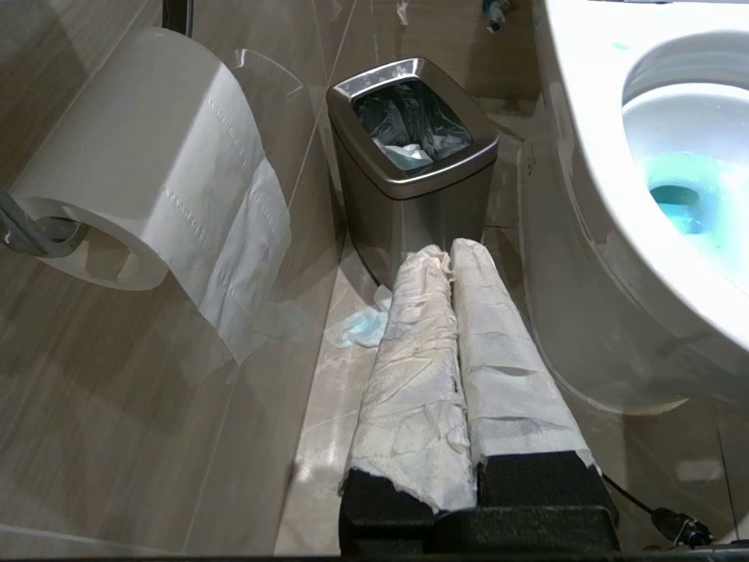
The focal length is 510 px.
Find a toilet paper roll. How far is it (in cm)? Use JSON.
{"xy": [149, 166], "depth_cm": 20.3}
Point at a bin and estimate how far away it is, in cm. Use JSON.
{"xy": [413, 190], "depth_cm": 62.7}
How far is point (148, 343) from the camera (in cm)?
36.2
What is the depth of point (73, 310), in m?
0.285
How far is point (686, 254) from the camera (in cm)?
40.4
